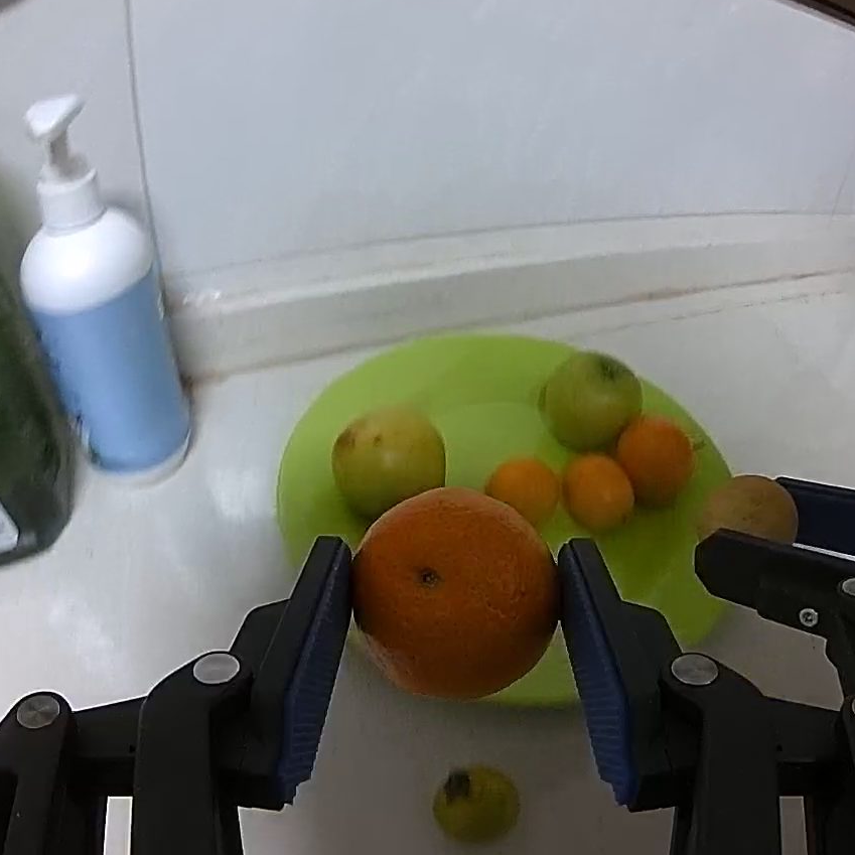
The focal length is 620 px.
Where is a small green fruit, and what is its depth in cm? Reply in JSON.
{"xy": [474, 803], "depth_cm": 16.7}
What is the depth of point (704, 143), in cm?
40.0
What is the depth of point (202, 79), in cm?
25.4
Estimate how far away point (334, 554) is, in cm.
10.9
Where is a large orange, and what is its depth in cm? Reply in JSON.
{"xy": [457, 593], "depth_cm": 10.4}
